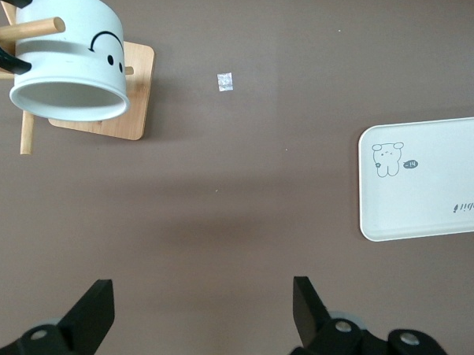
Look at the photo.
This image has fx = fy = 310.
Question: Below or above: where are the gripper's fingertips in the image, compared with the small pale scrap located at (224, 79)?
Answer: below

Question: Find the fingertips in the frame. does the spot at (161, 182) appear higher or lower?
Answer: higher

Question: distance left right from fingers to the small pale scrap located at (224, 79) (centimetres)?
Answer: 1.0 right

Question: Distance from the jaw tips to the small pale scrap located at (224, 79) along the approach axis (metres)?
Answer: 0.386

